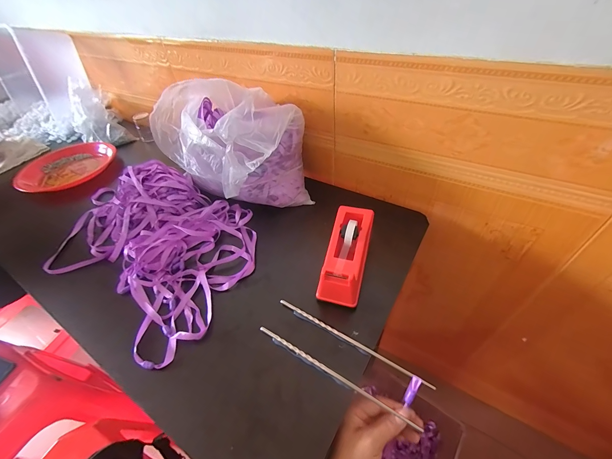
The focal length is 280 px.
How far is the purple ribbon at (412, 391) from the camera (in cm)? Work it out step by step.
Edge pixels: (418, 377), (404, 406)
Actual size ~ 3.9 cm
Apparent size = sqrt((418 - 404)**2 + (406 - 377)**2) = 32 px
Distance from the camera = focal length * actual size / apparent size = 280 * 3.9 / 32 = 34.1 cm
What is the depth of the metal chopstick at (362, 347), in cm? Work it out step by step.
Edge pixels: (280, 301), (435, 389)
Actual size ~ 23.9 cm
Apparent size = sqrt((435 - 280)**2 + (389 - 301)**2) = 178 px
Distance from the camera = focal length * actual size / apparent size = 280 * 23.9 / 178 = 37.6 cm
